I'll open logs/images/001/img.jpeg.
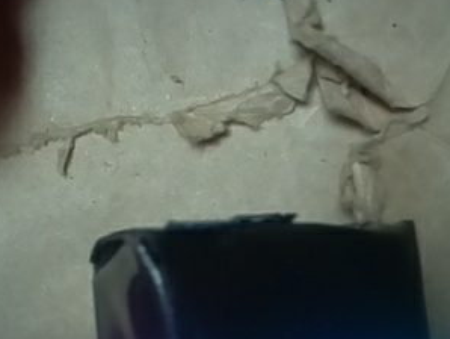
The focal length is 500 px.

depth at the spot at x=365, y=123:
3.3 inches.
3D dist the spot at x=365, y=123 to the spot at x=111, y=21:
1.9 inches.
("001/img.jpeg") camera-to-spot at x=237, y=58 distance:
3.5 inches.
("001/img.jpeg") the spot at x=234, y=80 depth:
3.5 inches.
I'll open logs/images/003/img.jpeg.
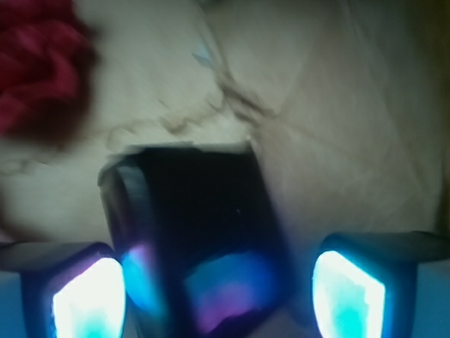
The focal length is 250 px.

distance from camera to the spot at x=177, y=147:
3.5 inches.
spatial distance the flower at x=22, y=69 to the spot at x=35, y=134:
1.2 inches.
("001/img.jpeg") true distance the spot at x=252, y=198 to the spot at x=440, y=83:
1.5 inches.
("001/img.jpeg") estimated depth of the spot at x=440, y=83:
3.3 inches.
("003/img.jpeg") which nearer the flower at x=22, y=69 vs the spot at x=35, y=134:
The flower at x=22, y=69.
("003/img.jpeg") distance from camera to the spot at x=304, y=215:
3.4 inches.
